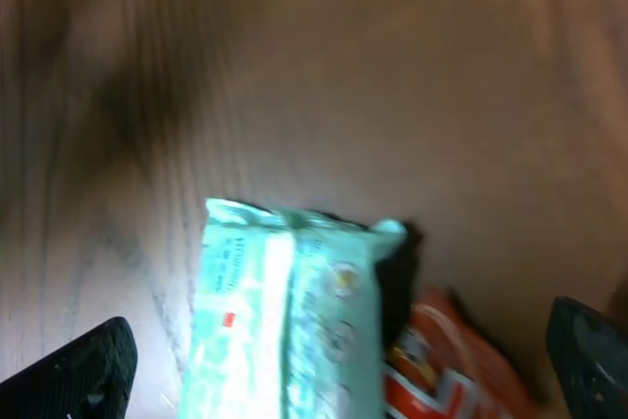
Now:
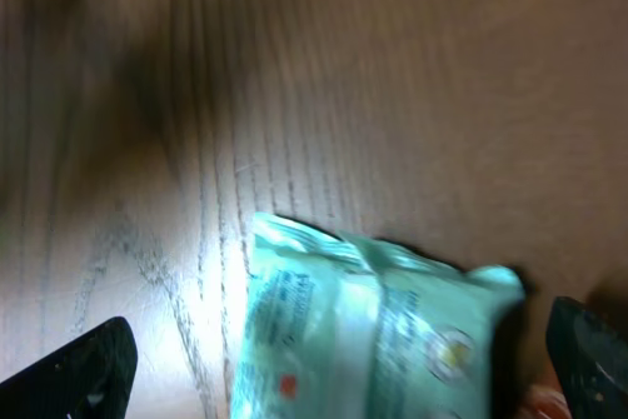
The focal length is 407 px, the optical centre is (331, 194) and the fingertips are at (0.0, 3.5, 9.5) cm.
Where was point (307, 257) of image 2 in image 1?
[245, 226]
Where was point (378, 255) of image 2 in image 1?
[298, 220]
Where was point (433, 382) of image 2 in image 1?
[330, 300]
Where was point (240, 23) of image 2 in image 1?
[192, 52]
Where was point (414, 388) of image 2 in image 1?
[317, 306]
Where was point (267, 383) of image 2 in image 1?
[214, 321]
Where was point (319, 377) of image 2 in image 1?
[251, 310]
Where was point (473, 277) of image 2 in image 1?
[370, 229]
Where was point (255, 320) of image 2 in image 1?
[206, 276]
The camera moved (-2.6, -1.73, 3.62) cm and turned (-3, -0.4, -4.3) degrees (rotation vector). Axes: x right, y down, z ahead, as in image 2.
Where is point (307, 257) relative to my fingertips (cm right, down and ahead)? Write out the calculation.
In image 1: (245, 226)
Lens distortion: small
With the camera's turn undone = (245, 226) rotated by (3, 0.4, 4.3) degrees = (247, 198)
Shift in x = 247 - 307 = -60 px
Pixels from centre = 247 - 331 = -84 px
Depth = (focal length × move right - pixels from centre × move ahead) / shift = (407 × (-2.6) - (-84) × 3.62) / (-60) = (-1058.2 - (-304.08)) / (-60) = -754.12 / (-60) = 12.6 cm
Right of the camera = (x - centre x) × depth / focal length = (307 - 331) × 12.6 / 407 = -0.7 cm
Down from the camera = (y - centre y) × depth / focal length = (257 - 194) × 12.6 / 407 = 2.0 cm
Offset = (right, down, depth) - fingertips = (-0.7, 2.0, 12.6) - (0.0, 3.5, 9.5) = (-0.7, -1.5, 3.1) cm
Is that point where the fingertips would close? no
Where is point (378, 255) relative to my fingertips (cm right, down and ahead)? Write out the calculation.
In image 1: (298, 220)
Lens distortion: small
With the camera's turn undone = (298, 220) rotated by (3, 0.4, 4.3) degrees = (300, 196)
Shift in x = 300 - 378 = -78 px
Pixels from centre = 300 - 331 = -31 px
Depth = (focal length × move right - pixels from centre × move ahead) / shift = (407 × (-2.6) - (-31) × 3.62) / (-78) = (-1058.2 - (-112.22)) / (-78) = -945.98 / (-78) = 12.1 cm
Right of the camera = (x - centre x) × depth / focal length = (378 - 331) × 12.1 / 407 = 1.4 cm
Down from the camera = (y - centre y) × depth / focal length = (255 - 194) × 12.1 / 407 = 1.8 cm
Offset = (right, down, depth) - fingertips = (1.4, 1.8, 12.1) - (0.0, 3.5, 9.5) = (1.4, -1.7, 2.6) cm
Is that point where the fingertips would close? no
